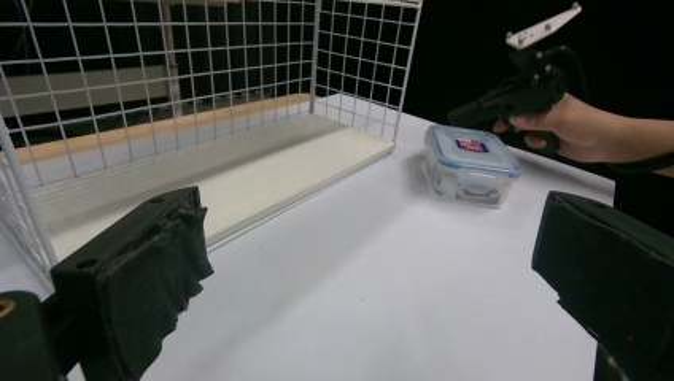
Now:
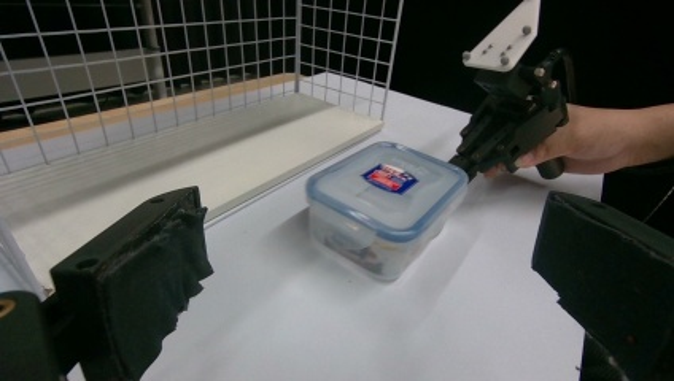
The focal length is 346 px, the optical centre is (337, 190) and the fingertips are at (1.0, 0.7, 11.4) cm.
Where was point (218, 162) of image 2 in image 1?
[236, 179]
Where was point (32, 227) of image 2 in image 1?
[62, 238]
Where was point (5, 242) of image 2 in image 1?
[44, 249]
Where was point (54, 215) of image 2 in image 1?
[83, 227]
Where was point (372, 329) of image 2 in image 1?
[382, 338]
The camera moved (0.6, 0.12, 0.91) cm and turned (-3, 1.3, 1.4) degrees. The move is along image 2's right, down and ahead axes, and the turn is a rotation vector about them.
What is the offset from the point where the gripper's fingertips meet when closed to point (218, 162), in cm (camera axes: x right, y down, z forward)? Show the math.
Same point in image 1: (236, 179)
Lens distortion: small
Corrected for the turn = (236, 179) rotated by (3, -1.3, -1.4) degrees = (227, 163)
Disparity in x = 227 - 218 = 9 px, too small to triangulate
Estimated depth ~ 33.8 cm
Right of the camera = (x - centre x) * depth / focal length = (218 - 337) * 33.8 / 346 = -11.6 cm
Down from the camera = (y - centre y) * depth / focal length = (162 - 190) * 33.8 / 346 = -2.7 cm
From the fingertips = (right, down, depth) - fingertips = (-11.6, -2.7, 33.8) - (1.0, 0.7, 11.4) = (-12.6, -3.4, 22.4) cm
Between the fingers? no
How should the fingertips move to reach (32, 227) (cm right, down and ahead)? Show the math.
Same point in image 1: (62, 238)
Lens distortion: small
Corrected for the turn = (62, 238) rotated by (3, -1.3, -1.4) degrees = (52, 227)
Disparity in x = 52 - 32 = 20 px
Pixels from centre = 52 - 337 = -285 px
Depth = (focal length * move right - pixels from centre * move ahead) / disparity = (346 * 0.6 - (-285) * 0.91) / 20 = (207.6 - (-259.35)) / 20 = 466.95 / 20 = 23.3 cm
Right of the camera ~ -20.7 cm
Down from the camera ~ 2.5 cm
From the fingertips = (right, down, depth) - fingertips = (-20.7, 2.5, 23.3) - (1.0, 0.7, 11.4) = (-21.7, 1.8, 11.9) cm
Between the fingers? no
